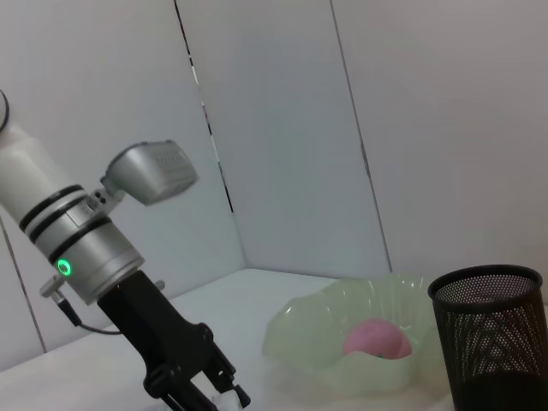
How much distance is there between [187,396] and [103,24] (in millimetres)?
732

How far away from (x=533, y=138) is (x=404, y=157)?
167 mm

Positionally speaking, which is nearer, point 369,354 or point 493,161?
point 369,354

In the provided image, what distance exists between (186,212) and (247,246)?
0.14 m

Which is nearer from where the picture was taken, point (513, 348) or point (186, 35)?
point (513, 348)

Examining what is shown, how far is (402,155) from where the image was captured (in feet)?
2.19

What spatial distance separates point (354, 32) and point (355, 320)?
1.186 ft

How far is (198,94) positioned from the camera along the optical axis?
1013 millimetres

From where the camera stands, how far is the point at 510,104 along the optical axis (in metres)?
0.54

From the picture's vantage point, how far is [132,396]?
606 mm

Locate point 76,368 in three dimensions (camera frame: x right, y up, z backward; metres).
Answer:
(-0.289, -0.231, -0.745)

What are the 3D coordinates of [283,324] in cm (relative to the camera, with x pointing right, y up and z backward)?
(0.5, -13.2, -58.0)

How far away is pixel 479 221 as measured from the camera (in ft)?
1.99

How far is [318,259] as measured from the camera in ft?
2.87

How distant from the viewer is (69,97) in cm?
88.5

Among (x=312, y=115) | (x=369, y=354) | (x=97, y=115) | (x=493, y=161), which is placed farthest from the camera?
(x=97, y=115)

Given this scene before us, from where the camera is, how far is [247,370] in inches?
23.60
